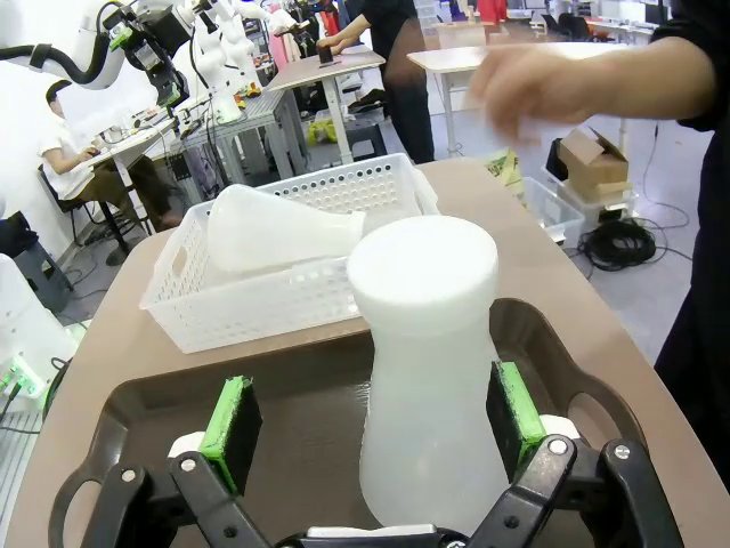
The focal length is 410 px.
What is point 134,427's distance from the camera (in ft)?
1.052

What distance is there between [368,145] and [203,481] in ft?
9.418

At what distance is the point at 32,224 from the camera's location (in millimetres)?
2365

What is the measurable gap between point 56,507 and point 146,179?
7.967 feet

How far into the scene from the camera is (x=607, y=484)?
7.9 centimetres

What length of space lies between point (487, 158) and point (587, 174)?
0.497 meters

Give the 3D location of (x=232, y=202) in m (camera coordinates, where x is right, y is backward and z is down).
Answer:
(-0.148, -0.434, -0.089)

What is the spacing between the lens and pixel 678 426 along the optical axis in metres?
0.221

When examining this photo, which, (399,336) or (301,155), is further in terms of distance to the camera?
(301,155)

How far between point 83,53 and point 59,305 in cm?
242.7

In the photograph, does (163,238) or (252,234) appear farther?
(163,238)

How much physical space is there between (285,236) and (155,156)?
7.398 feet

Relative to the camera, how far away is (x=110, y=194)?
6.919 ft

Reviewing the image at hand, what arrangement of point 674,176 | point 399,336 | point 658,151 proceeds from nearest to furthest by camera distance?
1. point 399,336
2. point 674,176
3. point 658,151

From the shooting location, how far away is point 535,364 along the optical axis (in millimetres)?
290

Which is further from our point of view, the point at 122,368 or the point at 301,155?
the point at 301,155

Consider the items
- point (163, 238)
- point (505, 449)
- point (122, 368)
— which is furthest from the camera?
point (163, 238)

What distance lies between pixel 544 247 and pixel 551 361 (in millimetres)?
174

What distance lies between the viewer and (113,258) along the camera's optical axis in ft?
8.369

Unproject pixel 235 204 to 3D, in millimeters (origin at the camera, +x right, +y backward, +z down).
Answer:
(-144, -433, -87)

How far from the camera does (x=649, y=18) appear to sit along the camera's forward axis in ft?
11.302

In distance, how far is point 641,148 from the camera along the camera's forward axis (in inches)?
93.11

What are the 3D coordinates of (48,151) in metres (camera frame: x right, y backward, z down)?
(-1.792, -1.749, -0.747)
